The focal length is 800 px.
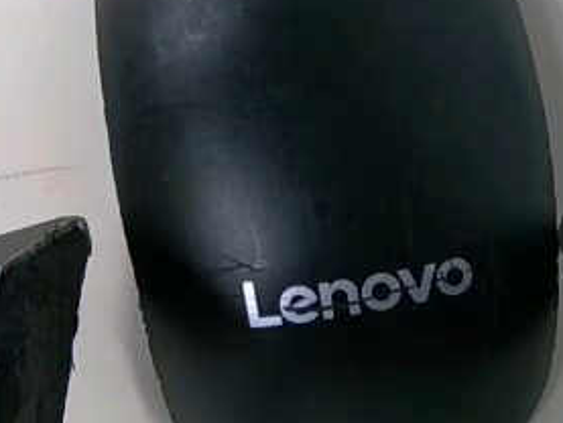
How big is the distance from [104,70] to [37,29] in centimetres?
2.0

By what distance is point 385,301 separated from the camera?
0.295 ft

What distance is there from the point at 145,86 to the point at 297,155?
0.023 metres

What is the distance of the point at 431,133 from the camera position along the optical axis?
9.6 cm

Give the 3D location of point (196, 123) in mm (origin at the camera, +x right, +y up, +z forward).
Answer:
(-11, 11, 97)

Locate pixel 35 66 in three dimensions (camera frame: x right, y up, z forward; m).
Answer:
(-0.037, 0.022, 0.117)

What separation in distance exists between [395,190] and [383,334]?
1.7 cm

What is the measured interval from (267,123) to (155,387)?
0.124ft

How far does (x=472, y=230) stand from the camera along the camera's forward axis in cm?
9.3

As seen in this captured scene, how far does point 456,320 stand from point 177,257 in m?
0.033

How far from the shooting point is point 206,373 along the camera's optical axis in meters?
0.094

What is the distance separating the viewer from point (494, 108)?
3.90 inches

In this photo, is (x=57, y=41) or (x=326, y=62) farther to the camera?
(x=57, y=41)

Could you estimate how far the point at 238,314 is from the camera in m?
0.091

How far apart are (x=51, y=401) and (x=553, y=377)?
0.062m

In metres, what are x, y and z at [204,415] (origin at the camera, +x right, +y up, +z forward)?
(-0.010, -0.025, 0.097)

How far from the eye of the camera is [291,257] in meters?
0.091

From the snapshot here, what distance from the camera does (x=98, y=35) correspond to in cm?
10.9

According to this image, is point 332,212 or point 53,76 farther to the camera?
point 53,76

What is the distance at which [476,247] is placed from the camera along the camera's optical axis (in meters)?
0.093
